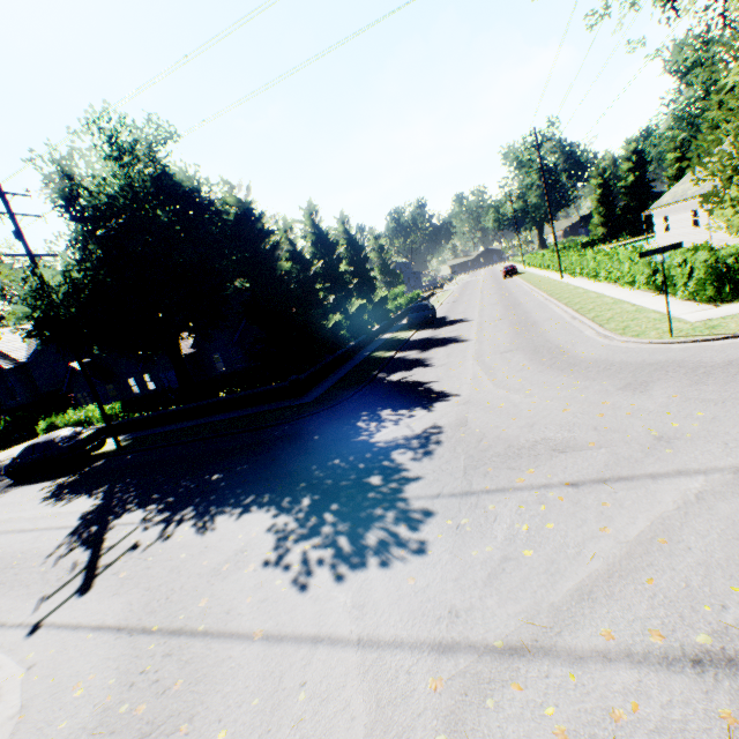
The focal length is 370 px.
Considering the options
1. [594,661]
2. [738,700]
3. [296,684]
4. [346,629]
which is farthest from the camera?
[346,629]

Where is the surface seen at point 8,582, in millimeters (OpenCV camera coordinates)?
(-7751, 4576, 7938)

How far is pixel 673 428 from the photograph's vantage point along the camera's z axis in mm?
6254

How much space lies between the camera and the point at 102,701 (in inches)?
172

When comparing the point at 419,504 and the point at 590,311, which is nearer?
the point at 419,504

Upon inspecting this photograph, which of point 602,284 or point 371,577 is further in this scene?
point 602,284

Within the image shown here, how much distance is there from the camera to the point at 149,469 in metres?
13.1

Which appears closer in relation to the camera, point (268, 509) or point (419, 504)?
point (419, 504)

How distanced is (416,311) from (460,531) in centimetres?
2445

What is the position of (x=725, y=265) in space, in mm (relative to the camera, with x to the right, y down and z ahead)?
(11087, -3252, 11500)

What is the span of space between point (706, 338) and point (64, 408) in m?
47.1

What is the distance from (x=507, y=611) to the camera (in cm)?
397

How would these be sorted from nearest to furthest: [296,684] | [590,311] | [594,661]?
[594,661] < [296,684] < [590,311]

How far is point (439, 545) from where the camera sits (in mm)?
5227

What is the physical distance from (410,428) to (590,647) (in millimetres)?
6369

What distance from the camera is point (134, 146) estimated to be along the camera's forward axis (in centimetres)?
1480

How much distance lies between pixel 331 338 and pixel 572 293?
48.1ft

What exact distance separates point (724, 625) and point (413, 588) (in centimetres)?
296

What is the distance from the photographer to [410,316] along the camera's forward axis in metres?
28.1

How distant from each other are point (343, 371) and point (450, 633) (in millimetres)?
16202

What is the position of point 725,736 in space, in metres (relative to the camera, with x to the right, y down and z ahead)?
(2.50, 2.57, 2.59)

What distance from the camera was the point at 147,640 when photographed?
5109 millimetres

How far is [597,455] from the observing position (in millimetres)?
6172
